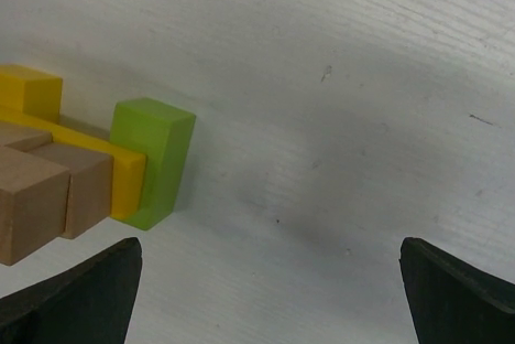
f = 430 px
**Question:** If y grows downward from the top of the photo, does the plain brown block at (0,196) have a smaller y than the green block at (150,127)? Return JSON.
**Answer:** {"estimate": "no"}

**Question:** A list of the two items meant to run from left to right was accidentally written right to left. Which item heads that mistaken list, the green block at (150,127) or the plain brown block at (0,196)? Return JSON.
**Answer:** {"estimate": "the green block"}

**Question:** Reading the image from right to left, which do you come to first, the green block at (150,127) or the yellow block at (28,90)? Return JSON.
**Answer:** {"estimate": "the green block"}

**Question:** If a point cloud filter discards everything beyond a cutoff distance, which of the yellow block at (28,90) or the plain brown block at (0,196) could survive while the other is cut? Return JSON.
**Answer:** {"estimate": "the plain brown block"}

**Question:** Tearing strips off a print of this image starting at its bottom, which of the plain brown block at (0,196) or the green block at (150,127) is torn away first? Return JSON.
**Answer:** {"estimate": "the plain brown block"}

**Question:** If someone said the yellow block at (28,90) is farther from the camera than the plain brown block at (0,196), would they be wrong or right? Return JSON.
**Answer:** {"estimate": "right"}

